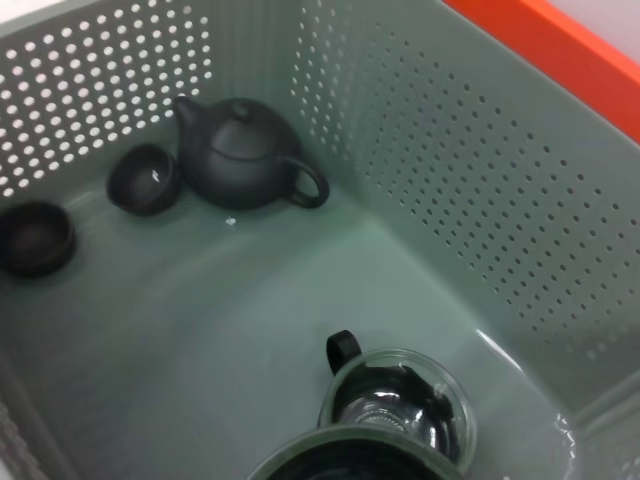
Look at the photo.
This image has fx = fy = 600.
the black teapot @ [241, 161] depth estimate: 40 centimeters
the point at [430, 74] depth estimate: 32 centimeters
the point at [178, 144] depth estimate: 44 centimeters
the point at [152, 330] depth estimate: 37 centimeters
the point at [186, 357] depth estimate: 36 centimeters
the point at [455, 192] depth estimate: 36 centimeters
